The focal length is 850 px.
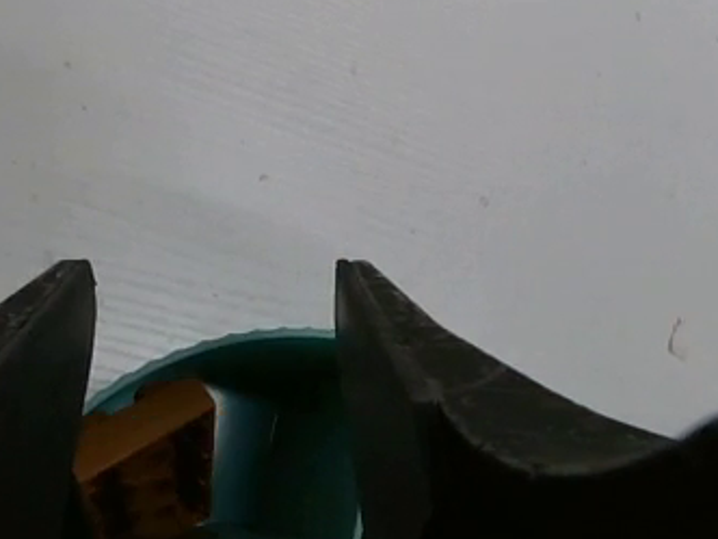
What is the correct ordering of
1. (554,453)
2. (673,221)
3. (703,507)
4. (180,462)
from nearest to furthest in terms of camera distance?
(703,507) < (554,453) < (180,462) < (673,221)

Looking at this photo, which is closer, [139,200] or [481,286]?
[139,200]

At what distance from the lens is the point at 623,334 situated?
336 mm

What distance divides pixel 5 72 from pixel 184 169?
0.220 feet

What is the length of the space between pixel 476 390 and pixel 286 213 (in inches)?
8.07

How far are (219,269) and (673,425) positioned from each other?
0.590 ft

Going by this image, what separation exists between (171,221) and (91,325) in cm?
12.7

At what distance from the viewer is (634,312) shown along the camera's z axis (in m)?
0.340

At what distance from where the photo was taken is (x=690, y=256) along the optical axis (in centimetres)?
35.9

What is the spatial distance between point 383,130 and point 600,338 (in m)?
0.111

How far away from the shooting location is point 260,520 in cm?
23.5

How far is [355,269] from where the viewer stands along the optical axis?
0.452 ft

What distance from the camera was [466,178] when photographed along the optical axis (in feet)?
1.060

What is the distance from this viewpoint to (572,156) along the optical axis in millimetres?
346

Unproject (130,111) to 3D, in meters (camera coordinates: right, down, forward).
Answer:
(-0.077, -0.053, 0.274)

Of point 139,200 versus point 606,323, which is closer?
point 139,200

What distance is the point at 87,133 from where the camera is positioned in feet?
0.874

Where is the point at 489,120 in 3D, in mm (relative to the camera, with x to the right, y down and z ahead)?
(50, -58, 334)

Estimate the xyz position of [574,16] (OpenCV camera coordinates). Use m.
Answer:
(0.091, -0.108, 0.365)

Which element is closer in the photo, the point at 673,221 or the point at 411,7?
the point at 411,7

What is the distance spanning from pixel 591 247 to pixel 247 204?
0.452 feet

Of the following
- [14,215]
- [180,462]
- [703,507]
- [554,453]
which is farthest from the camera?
[14,215]

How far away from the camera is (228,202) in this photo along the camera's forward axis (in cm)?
28.2
